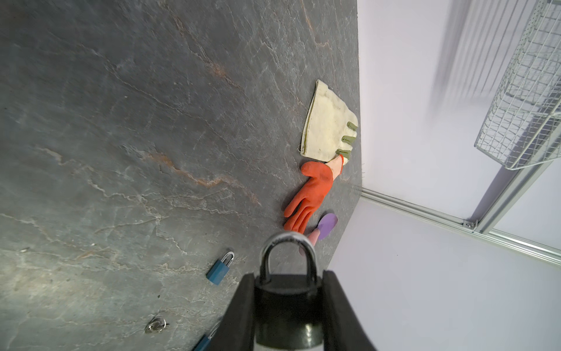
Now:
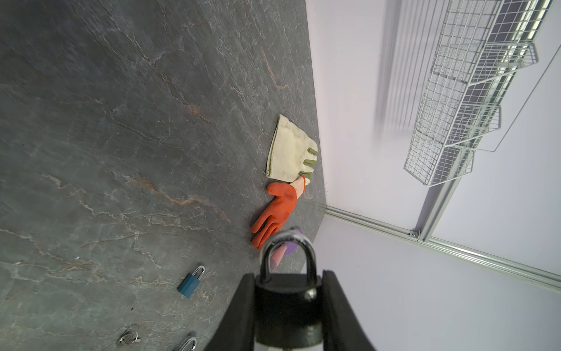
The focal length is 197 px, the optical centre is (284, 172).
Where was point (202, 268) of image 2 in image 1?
[232, 255]
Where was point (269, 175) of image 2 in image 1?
[304, 154]
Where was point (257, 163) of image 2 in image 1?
[291, 139]
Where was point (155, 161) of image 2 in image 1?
[173, 133]
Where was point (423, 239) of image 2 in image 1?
[481, 231]
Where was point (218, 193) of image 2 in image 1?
[247, 173]
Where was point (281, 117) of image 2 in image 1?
[320, 83]
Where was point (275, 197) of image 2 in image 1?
[310, 179]
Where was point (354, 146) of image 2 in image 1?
[402, 119]
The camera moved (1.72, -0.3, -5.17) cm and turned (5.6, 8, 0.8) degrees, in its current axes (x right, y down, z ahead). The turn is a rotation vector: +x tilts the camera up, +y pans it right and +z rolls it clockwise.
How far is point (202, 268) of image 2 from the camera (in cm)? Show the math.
Same point in image 1: (232, 255)
Lens distortion: small, but non-square pixels can throw off triangulation
Depth ≈ 31.0 cm
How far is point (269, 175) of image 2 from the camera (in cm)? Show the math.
Same point in image 1: (304, 154)
Lens distortion: small
With the camera's turn undone = (304, 154) rotated by (-5.6, -8, -0.8) degrees = (276, 173)
Disparity in x = 276 - 269 = 7 px, too small to triangulate
Depth ≈ 41.4 cm
